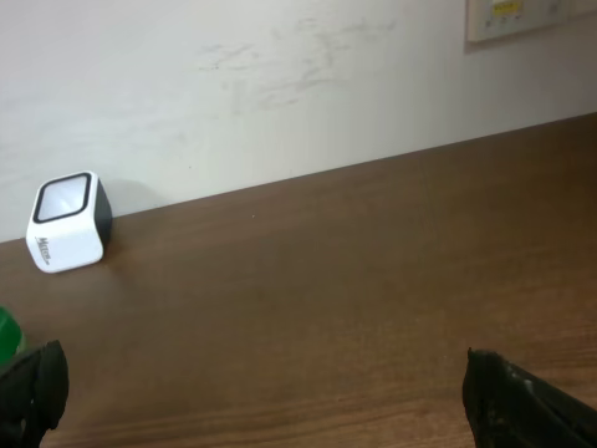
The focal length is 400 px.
[request] What's the distance between point (485, 44) and point (526, 177)?
A) 21 cm B) 88 cm C) 43 cm D) 180 cm
[reply] A) 21 cm
[request] What's the distance between point (372, 98) and point (127, 54)?
A) 35 cm B) 24 cm
[reply] A) 35 cm
[request] What's the distance between point (277, 350) and point (496, 69)?
A) 103 cm B) 53 cm
[reply] B) 53 cm
[request] Can you tell how far point (127, 54) is from the camera?
A) 25 cm B) 108 cm C) 52 cm D) 12 cm
[reply] C) 52 cm
[request] Does point (526, 177) lie farther from the camera than point (372, 98)?
A) No B) Yes
[reply] A) No
[request] Estimate depth: point (511, 294).
A) 4 cm B) 8 cm C) 17 cm D) 35 cm
[reply] D) 35 cm
